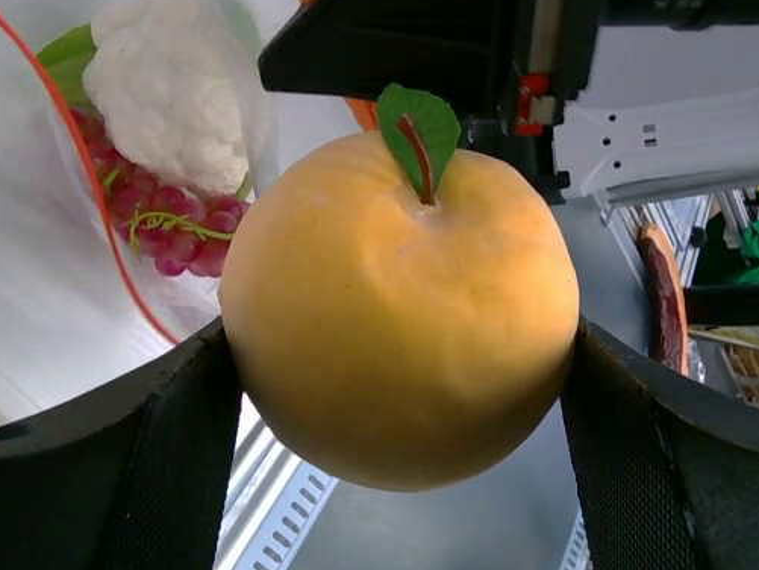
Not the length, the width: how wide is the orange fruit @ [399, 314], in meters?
Roughly 0.072 m.
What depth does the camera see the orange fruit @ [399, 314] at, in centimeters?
That's 10.1 cm.
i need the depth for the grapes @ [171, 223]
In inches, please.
It's 13.0 in away.
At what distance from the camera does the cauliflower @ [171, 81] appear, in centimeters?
I'd say 31.1 cm.
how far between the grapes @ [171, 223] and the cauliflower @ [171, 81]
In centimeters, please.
7.7 cm or so.
